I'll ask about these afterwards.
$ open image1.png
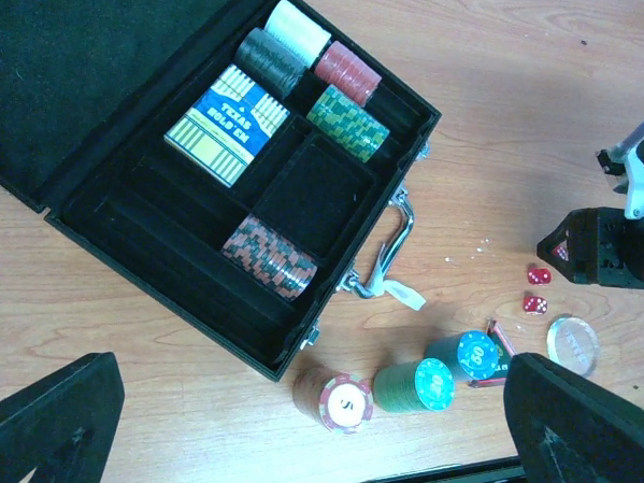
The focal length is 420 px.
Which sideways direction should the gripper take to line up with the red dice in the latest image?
Right

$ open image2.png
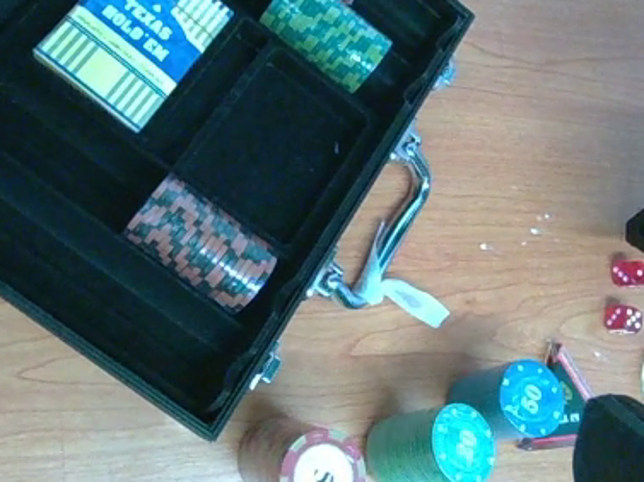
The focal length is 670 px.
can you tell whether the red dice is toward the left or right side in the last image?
Right

